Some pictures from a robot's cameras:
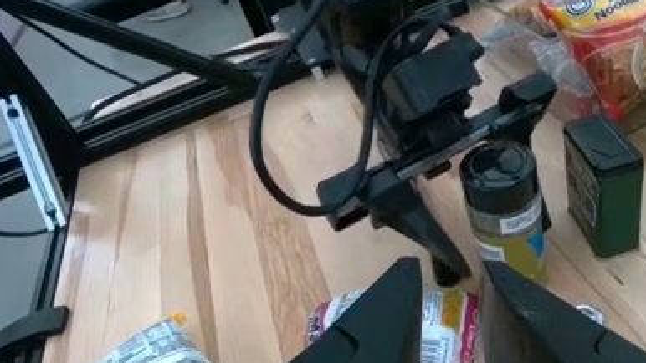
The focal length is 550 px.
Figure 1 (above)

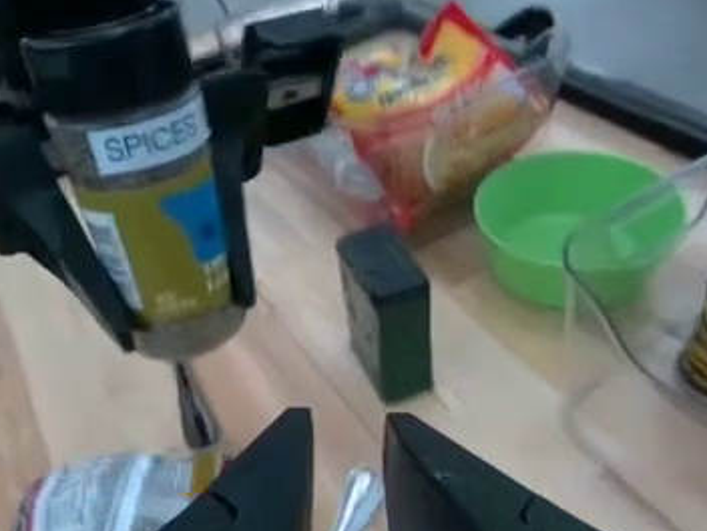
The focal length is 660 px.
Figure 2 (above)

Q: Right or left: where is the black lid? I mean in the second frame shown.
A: left
